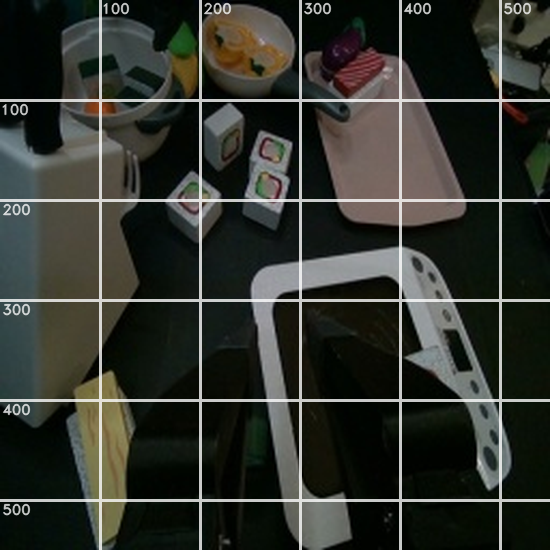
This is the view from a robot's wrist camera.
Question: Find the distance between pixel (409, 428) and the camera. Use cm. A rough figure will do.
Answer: 7 cm

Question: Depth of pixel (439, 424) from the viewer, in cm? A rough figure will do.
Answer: 7 cm

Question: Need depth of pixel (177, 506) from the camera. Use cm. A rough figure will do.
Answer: 7 cm

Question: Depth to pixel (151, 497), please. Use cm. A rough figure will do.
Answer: 7 cm

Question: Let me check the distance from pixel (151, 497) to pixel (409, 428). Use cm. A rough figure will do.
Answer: 6 cm

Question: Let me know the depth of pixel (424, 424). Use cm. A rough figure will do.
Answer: 7 cm

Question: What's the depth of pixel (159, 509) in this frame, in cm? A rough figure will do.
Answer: 7 cm

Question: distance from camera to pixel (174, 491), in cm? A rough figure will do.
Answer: 7 cm

